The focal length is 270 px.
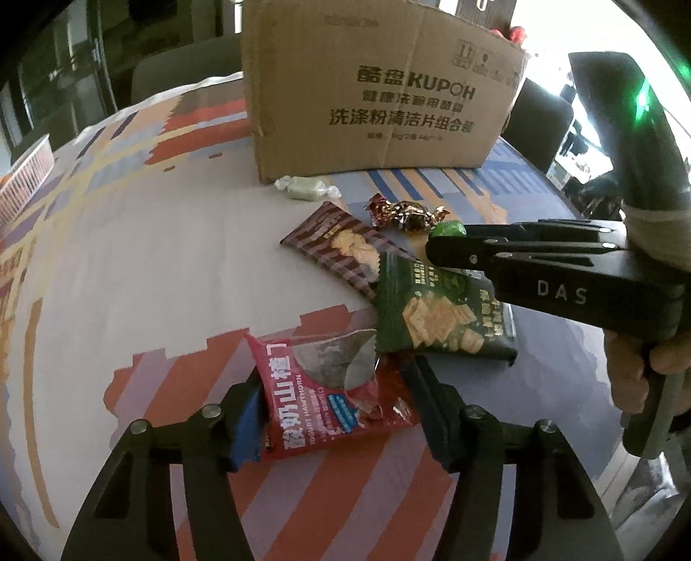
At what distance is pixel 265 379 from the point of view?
94mm

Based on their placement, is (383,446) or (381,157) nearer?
(383,446)

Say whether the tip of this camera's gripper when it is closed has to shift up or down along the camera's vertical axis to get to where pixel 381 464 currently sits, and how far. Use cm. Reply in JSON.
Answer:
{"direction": "down", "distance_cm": 4.4}

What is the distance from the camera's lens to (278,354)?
10.2cm

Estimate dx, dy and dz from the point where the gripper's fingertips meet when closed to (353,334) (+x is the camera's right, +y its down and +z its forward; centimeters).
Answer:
(0.5, -1.6, -1.3)

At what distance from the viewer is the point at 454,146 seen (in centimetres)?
20.1

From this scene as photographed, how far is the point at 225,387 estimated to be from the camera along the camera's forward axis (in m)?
0.114

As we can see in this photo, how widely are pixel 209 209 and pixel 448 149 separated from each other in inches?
8.28

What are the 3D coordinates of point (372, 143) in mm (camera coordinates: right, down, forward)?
(23, -116, 181)

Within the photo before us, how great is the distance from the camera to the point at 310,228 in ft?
0.518

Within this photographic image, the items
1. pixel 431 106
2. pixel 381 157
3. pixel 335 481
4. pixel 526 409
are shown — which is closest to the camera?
pixel 335 481

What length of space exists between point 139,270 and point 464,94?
273mm

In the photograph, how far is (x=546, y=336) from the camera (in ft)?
0.476

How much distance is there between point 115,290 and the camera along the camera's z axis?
0.131m

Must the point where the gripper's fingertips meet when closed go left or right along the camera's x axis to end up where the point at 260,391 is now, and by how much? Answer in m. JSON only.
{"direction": "left", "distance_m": 0.030}

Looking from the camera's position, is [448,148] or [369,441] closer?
[369,441]

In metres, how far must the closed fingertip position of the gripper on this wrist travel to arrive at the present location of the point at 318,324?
0.023

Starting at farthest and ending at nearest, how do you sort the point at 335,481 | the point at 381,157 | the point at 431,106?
the point at 381,157, the point at 431,106, the point at 335,481

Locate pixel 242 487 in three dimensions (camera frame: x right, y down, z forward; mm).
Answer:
(-45, 88, 91)

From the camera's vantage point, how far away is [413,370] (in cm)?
9.9

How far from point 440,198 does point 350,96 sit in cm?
11.1

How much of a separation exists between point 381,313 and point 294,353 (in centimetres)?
4.4

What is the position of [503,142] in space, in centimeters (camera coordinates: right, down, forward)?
(25.4, -23.9, 31.1)

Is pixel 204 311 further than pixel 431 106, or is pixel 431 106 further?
pixel 431 106

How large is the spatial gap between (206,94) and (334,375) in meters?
0.511

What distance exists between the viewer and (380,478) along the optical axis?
0.100 metres

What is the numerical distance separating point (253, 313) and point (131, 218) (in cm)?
15.2
